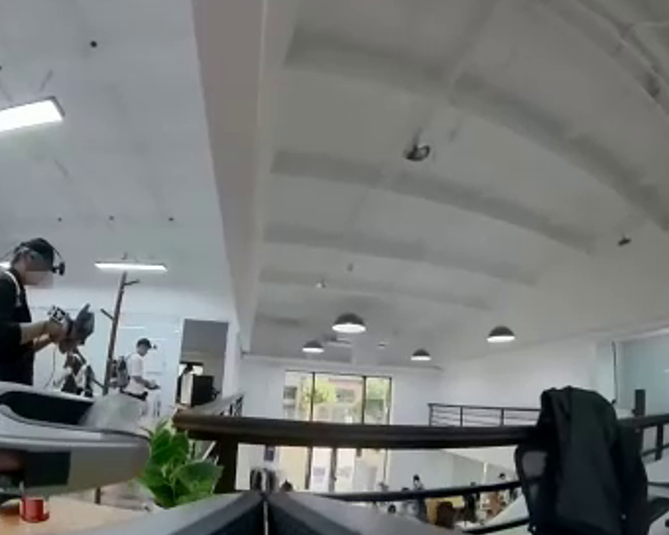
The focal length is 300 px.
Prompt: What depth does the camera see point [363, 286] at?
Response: approximately 246.1 in

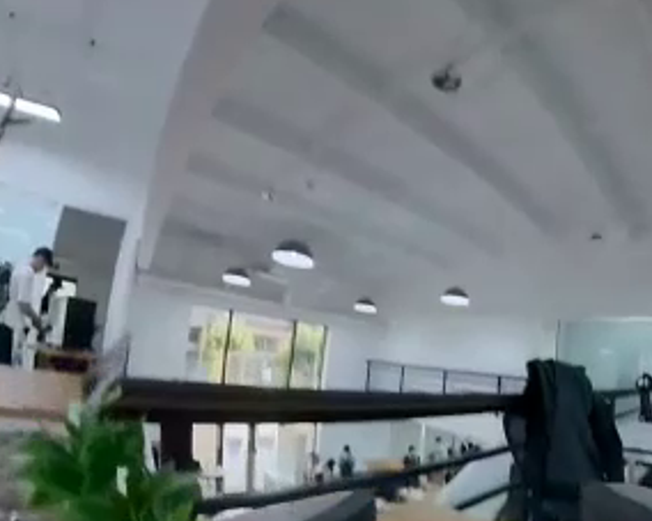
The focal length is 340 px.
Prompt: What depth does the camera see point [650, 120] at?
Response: approximately 89.3 in

